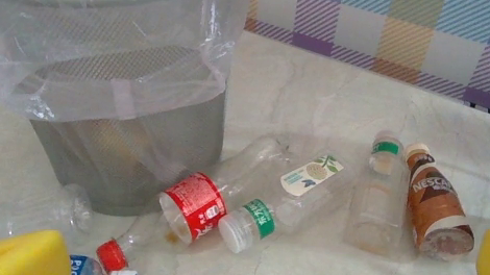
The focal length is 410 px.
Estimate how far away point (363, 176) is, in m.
0.512
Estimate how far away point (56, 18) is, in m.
0.277
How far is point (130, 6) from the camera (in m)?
0.285
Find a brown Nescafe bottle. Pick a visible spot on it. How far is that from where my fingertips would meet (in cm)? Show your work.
Where the fingertips would meet: at (272, 251), depth ≈ 9.3 cm
Brown Nescafe bottle: at (443, 231), depth ≈ 41.8 cm
Ahead = object depth - fingertip depth = 41.8 - 9.3 = 32.5 cm
Right of the fingertips ≈ 17.8 cm
Down from the fingertips ≈ 10.3 cm
Total distance = √(ahead² + right² + down²) = √(32.5² + 17.8² + 10.3²) = 38.5 cm
